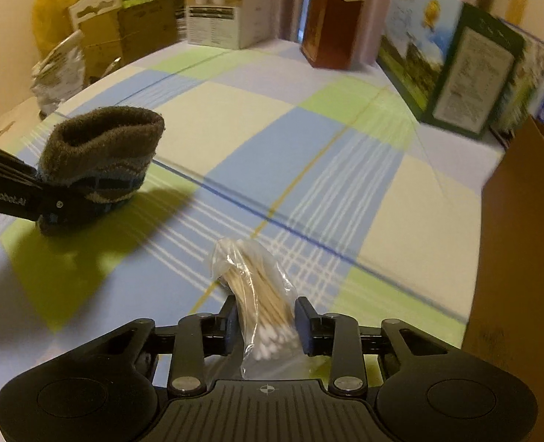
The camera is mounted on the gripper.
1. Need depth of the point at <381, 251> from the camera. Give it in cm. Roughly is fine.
20 centimetres or so.
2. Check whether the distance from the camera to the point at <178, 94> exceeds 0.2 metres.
yes
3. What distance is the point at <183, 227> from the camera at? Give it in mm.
Looks like 201 millimetres.
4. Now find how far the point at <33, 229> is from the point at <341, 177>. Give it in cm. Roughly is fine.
About 29 centimetres.
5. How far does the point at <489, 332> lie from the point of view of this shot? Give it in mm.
Estimated at 129 millimetres.
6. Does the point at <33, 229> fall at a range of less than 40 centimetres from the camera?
yes
